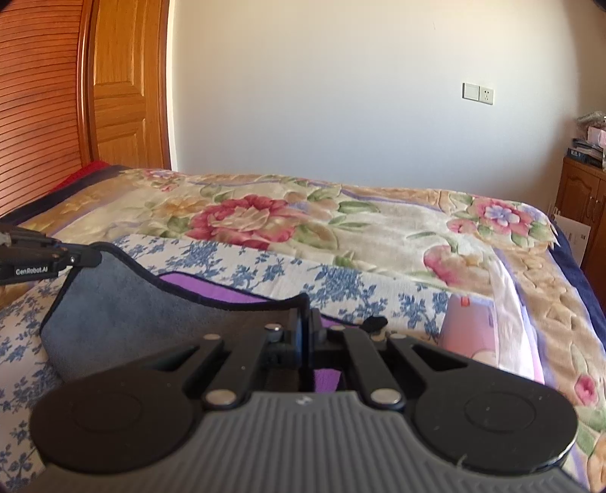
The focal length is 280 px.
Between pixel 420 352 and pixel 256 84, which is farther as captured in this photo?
pixel 256 84

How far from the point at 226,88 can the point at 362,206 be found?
138.9 centimetres

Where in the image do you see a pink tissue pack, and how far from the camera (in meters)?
[477,322], 0.201 meters

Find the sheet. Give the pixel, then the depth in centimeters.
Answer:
(273, 273), 38.8 centimeters

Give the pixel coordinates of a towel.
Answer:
(125, 300)

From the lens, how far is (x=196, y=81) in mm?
1548

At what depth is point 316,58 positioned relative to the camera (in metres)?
1.283

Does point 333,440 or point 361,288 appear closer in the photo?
point 333,440

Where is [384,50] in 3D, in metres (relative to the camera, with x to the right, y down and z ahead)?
(0.416, -1.029, 1.153)

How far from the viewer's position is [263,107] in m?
1.513

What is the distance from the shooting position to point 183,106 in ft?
5.457

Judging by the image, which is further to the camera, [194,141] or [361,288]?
[194,141]

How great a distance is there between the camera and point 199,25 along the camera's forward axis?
4.398ft

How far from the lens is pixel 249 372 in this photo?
0.214 ft

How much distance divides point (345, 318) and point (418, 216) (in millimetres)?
403

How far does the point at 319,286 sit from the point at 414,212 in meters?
0.380

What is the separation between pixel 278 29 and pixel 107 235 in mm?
1456

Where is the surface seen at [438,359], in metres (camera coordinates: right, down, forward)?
(0.039, 0.032, 0.071)

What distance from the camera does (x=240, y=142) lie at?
166.6cm

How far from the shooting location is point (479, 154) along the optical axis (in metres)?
1.221
